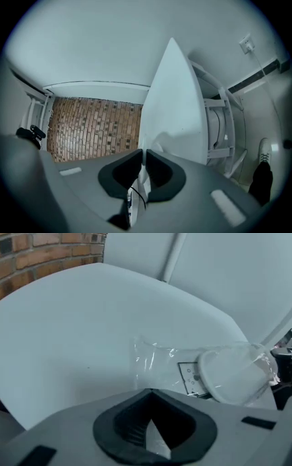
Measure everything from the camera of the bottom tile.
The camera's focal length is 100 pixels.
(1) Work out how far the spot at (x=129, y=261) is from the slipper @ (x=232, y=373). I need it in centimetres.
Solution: It's about 66.7 centimetres.
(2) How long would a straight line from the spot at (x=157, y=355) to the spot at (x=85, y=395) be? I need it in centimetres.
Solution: That's roughly 10.2 centimetres.
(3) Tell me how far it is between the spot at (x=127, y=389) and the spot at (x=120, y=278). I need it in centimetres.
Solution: That's roughly 36.7 centimetres.
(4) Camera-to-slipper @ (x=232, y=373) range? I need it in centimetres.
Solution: I'd say 17.2 centimetres.
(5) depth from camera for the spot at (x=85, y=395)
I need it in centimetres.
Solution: Depth: 8.9 centimetres.
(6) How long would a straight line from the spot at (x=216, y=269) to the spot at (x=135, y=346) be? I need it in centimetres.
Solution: Straight line: 58.8 centimetres.
